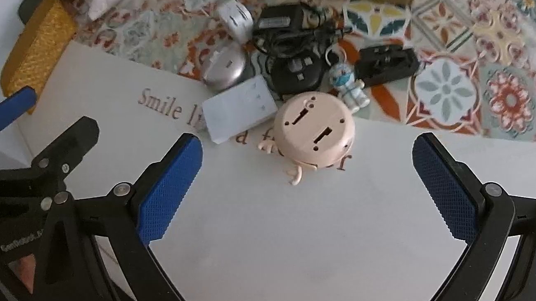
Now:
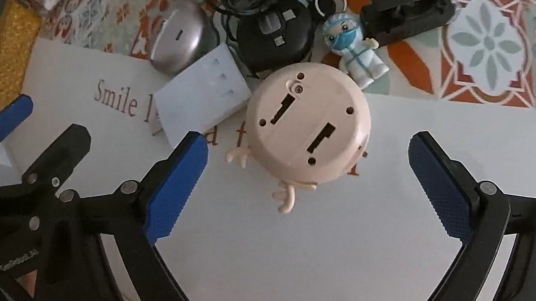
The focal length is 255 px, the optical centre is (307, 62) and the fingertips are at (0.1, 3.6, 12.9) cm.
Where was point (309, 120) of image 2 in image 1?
[316, 124]
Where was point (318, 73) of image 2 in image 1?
[324, 97]
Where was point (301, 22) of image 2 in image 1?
[315, 67]
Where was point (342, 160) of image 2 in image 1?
[335, 150]
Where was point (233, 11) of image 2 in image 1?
[273, 54]
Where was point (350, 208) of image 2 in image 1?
[337, 192]
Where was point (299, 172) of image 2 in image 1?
[306, 155]
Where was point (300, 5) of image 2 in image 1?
[315, 55]
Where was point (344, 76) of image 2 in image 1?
[341, 102]
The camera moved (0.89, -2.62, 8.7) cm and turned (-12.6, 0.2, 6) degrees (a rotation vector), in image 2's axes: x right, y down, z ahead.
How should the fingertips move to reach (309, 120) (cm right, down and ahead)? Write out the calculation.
In image 1: (316, 124)
Lens distortion: small
With the camera's turn undone = (316, 124) rotated by (12.6, -0.2, -6) degrees = (318, 66)
Disparity in y = 66 - 120 = -54 px
Pixels from centre = 66 - 62 = 4 px
Depth = (focal length * move down - pixels from centre * move ahead) / disparity = (255 * (-2.62) - 4 * 8.7) / (-54) = (-668.1 - 34.8) / (-54) = -702.9 / (-54) = 13.0 cm
Right of the camera = (x - centre x) * depth / focal length = (309 - 307) * 13.0 / 255 = 0.1 cm
Down from the camera = (y - centre y) * depth / focal length = (120 - 62) * 13.0 / 255 = 3.0 cm
Offset = (right, down, depth) - fingertips = (0.1, 3.0, 13.0) - (0.1, 3.6, 12.9) = (0.0, -0.6, 0.1) cm
Between the fingers? yes
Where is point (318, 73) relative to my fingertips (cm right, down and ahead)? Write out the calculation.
In image 1: (324, 97)
Lens distortion: small
With the camera's turn undone = (324, 97) rotated by (12.6, -0.2, -6) degrees = (324, 39)
Disparity in y = 39 - 73 = -34 px
Pixels from centre = 39 - 62 = -23 px
Depth = (focal length * move down - pixels from centre * move ahead) / disparity = (255 * (-2.62) - (-23) * 8.7) / (-34) = (-668.1 - (-200.1)) / (-34) = -468 / (-34) = 13.8 cm
Right of the camera = (x - centre x) * depth / focal length = (318 - 307) * 13.8 / 255 = 0.6 cm
Down from the camera = (y - centre y) * depth / focal length = (73 - 62) * 13.8 / 255 = 0.6 cm
Offset = (right, down, depth) - fingertips = (0.6, 0.6, 13.8) - (0.1, 3.6, 12.9) = (0.5, -3.0, 0.9) cm
Between the fingers? no
